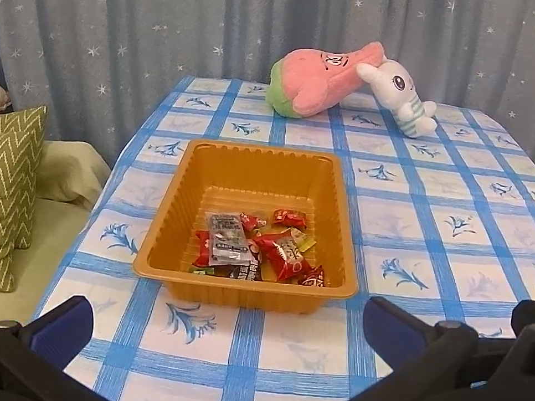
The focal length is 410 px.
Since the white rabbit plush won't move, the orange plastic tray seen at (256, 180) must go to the right in the image to meet it.
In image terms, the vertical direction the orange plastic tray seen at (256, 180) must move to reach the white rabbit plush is up.
